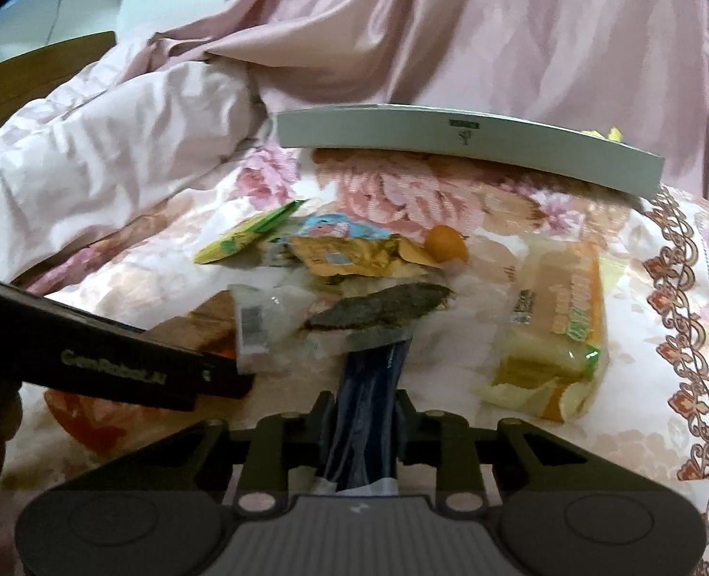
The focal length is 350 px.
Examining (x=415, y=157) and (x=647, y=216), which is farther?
(x=415, y=157)

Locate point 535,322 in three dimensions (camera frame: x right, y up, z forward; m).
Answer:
(0.081, -0.014, 0.143)

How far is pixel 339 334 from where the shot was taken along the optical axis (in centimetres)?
16.9

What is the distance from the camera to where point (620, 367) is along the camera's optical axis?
16.7 cm

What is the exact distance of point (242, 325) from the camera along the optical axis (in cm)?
17.1

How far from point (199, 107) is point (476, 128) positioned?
1.134 feet

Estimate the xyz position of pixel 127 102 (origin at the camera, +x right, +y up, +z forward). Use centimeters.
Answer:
(-25.8, 21.7, 30.0)

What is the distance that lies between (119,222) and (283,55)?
303 mm

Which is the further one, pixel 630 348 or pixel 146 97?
pixel 146 97

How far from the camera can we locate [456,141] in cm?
25.0

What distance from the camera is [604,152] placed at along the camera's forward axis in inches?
7.71

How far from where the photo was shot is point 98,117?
275 mm

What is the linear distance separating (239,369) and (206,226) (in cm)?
23.8

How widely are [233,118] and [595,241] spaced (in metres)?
0.462

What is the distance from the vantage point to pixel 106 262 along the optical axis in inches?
12.36

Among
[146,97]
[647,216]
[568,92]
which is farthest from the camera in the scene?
[568,92]

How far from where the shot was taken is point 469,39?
0.476 metres

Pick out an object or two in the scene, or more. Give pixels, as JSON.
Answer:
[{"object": "dark blue sachet", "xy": [369, 389]}]
